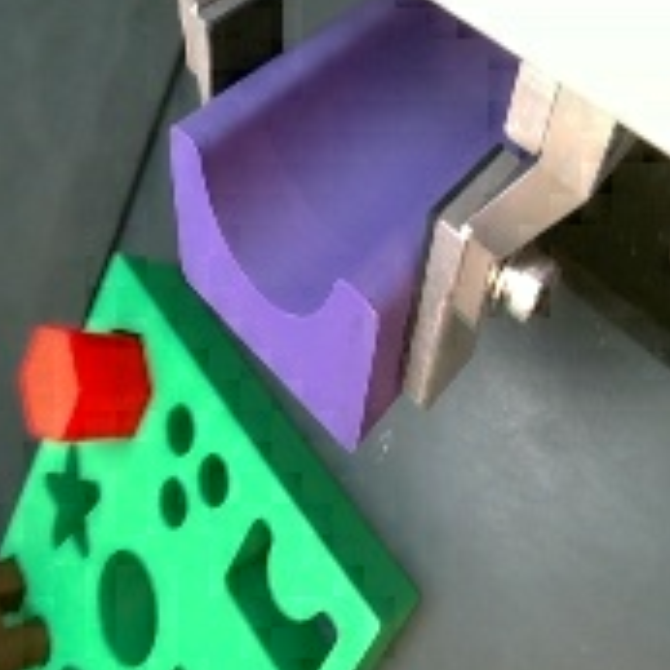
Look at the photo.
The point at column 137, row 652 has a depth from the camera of 36 centimeters.
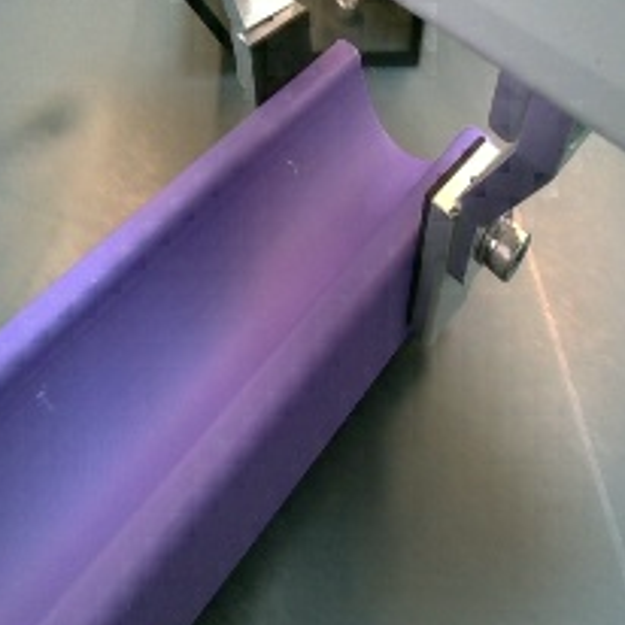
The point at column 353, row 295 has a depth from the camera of 12 centimeters.
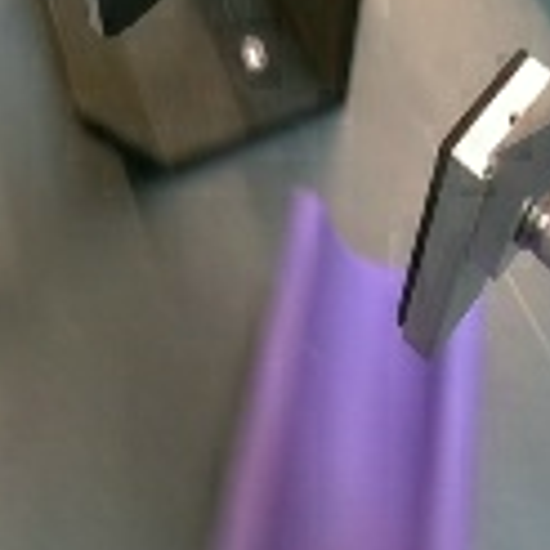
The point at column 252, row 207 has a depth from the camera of 26 centimeters.
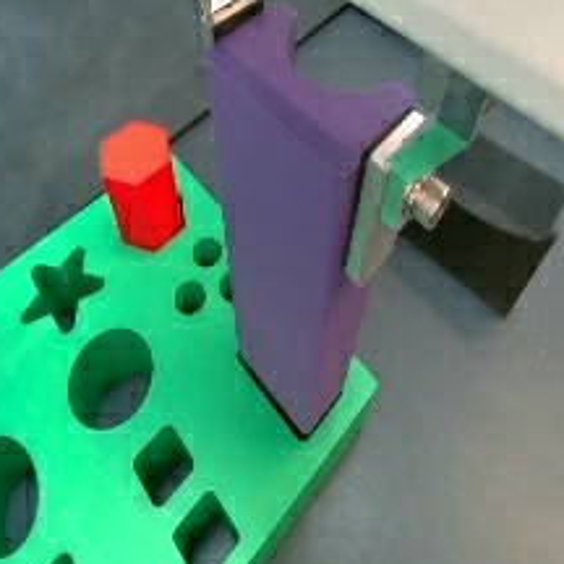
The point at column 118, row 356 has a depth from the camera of 29 centimeters.
